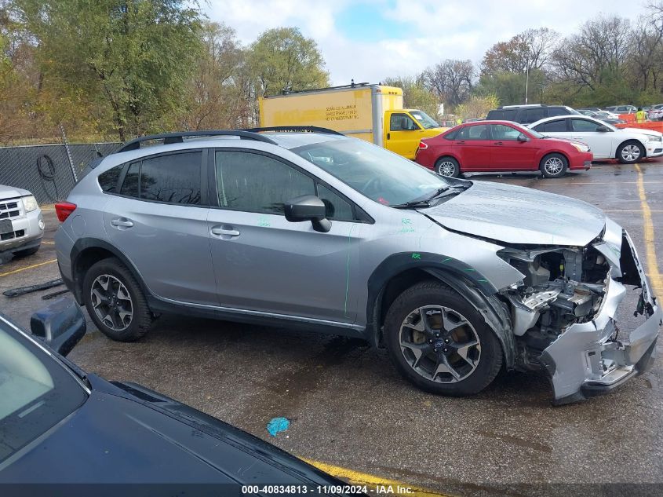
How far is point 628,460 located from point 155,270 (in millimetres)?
3531

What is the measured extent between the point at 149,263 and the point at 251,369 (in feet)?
4.02

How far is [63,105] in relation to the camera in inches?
719

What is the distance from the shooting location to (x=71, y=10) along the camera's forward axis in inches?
666

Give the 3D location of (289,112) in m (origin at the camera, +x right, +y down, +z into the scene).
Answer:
(-1.40, -4.49, 18.36)

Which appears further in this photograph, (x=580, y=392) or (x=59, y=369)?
(x=580, y=392)

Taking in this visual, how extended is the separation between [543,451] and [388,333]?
1.14 metres

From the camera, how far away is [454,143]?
14766 millimetres

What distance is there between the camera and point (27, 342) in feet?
7.23

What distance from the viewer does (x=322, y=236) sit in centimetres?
378

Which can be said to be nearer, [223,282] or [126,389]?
[126,389]

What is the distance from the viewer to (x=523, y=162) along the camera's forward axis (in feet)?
46.9

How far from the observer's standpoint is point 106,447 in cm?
176

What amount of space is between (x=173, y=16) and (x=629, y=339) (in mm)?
18822

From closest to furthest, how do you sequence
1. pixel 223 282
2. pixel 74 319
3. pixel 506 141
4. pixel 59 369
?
pixel 59 369, pixel 74 319, pixel 223 282, pixel 506 141

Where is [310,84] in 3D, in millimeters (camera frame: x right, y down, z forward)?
(-2132, -16499, 55812)

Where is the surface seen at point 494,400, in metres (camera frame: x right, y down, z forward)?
(1.04, 0.97, 3.54)

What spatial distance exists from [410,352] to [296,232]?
3.71 ft

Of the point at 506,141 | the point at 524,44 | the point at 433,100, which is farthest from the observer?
the point at 524,44

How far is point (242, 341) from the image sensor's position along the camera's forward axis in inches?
190

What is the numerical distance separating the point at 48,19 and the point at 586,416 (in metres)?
19.7

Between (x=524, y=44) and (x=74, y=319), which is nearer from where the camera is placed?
(x=74, y=319)

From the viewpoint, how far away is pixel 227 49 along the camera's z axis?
4869 centimetres
